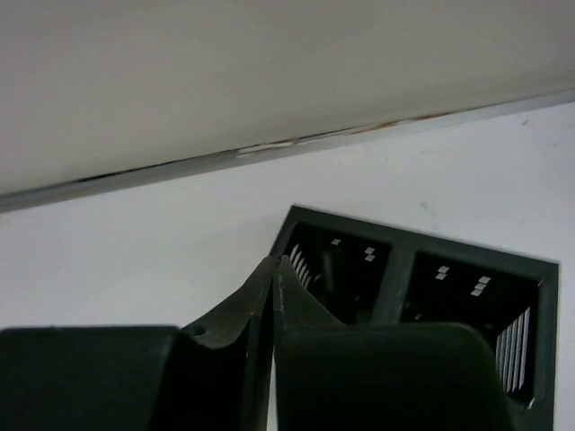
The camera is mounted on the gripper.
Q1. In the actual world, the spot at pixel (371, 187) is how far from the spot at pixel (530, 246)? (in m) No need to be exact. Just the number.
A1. 0.18

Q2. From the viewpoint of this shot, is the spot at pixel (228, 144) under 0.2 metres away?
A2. no

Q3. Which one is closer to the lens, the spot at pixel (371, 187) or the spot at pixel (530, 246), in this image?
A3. spot at pixel (530, 246)

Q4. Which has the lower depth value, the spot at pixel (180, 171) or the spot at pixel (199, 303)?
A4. spot at pixel (199, 303)

